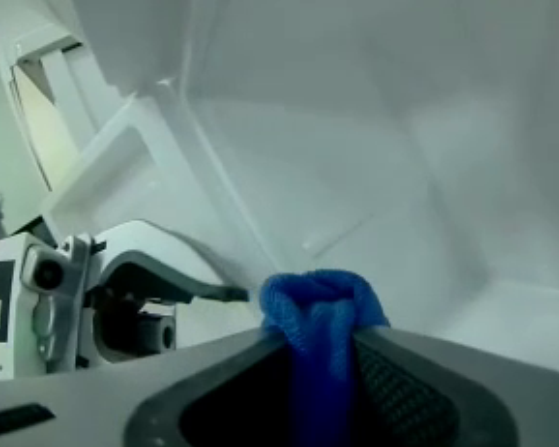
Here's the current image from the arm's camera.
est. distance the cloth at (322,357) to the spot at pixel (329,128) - 7 in
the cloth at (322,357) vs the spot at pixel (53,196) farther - the spot at pixel (53,196)
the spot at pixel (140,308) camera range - 9 in
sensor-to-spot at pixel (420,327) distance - 10 in
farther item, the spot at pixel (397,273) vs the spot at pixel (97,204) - the spot at pixel (97,204)
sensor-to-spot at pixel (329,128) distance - 9 in
